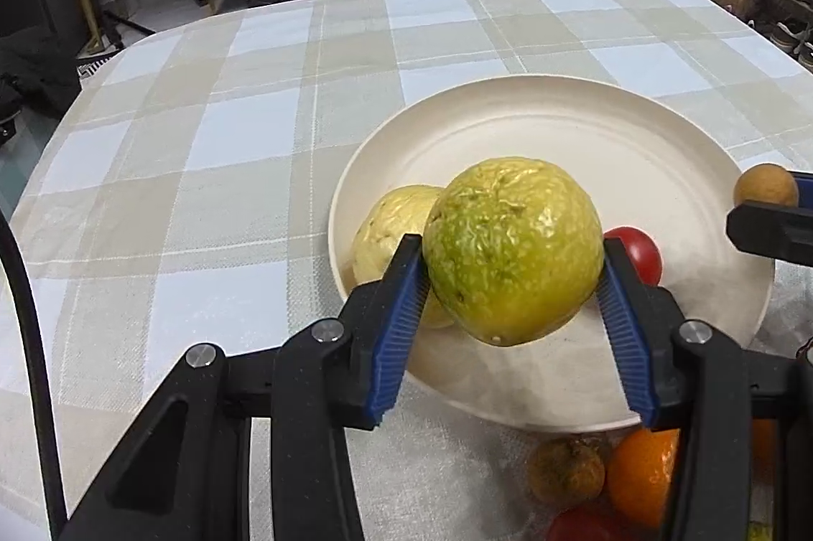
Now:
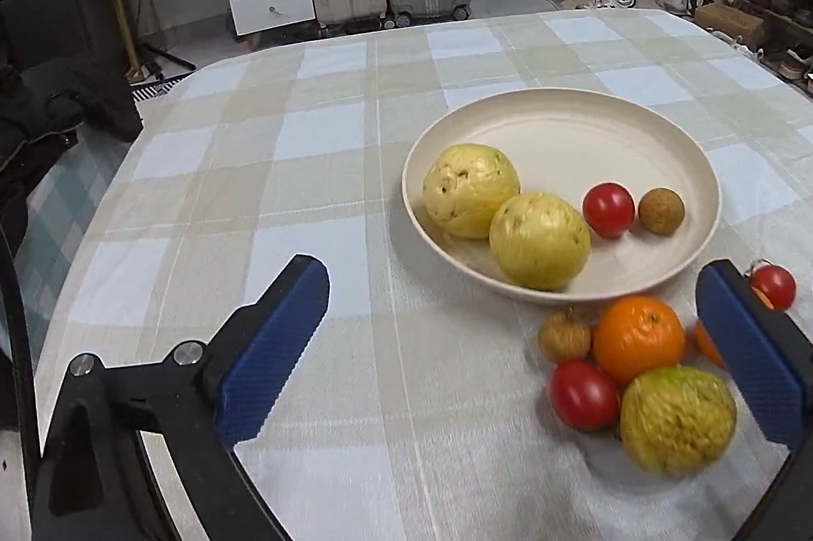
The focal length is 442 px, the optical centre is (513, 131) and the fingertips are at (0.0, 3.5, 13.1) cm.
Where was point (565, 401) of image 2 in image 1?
out of view
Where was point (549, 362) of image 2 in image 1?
[548, 507]
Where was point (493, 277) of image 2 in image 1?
[457, 397]
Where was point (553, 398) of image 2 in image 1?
out of view
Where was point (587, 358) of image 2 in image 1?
[600, 500]
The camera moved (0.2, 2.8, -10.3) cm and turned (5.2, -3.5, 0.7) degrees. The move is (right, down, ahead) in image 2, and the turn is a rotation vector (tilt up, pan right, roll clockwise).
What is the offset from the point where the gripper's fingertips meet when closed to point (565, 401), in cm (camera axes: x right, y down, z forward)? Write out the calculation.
Match in image 1: out of view, so can't triangulate
Estimated depth ≈ 18.5 cm
Right of the camera ≈ 2.6 cm
Down from the camera ≈ 13.2 cm
From the fingertips = (right, down, depth) - fingertips = (2.6, 13.2, 18.5) - (0.0, 3.5, 13.1) = (2.6, 9.7, 5.4) cm
Is that point where the fingertips would close? no
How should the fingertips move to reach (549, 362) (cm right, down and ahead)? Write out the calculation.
Match in image 1: (548, 507)
Lens distortion: too large to triangulate
Estimated depth ≈ 22.6 cm
Right of the camera ≈ 2.1 cm
Down from the camera ≈ 13.2 cm
From the fingertips = (right, down, depth) - fingertips = (2.1, 13.2, 22.6) - (0.0, 3.5, 13.1) = (2.1, 9.7, 9.5) cm
Is that point where the fingertips would close? no
